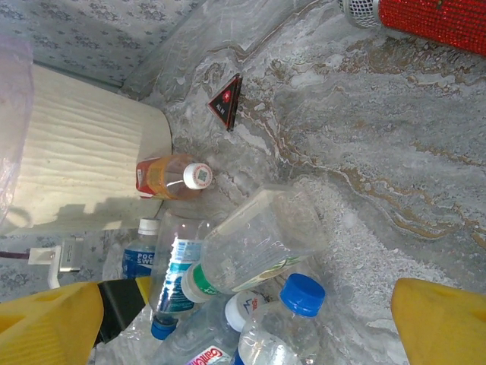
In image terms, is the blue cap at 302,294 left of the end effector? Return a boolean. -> false
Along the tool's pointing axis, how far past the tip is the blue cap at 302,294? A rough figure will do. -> approximately 9 centimetres
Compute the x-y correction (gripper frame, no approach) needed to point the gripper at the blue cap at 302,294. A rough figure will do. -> right 4 centimetres and down 9 centimetres
